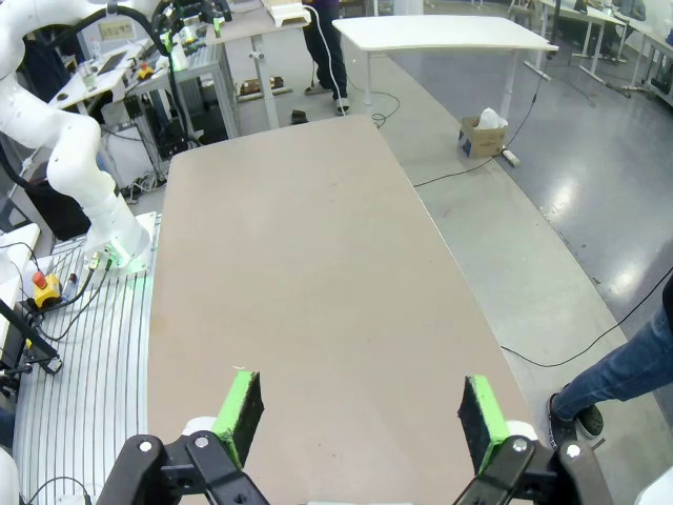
The point at column 83, row 48 and the table at column 304, row 284: which one is nearer to the camera?
The table at column 304, row 284.
How far does the point at column 625, row 285 lie from the point of view of this shot?
About 1.70 m.
Can you tell if the point at column 414, row 119 is more than 3.9 m away from the camera?
No.
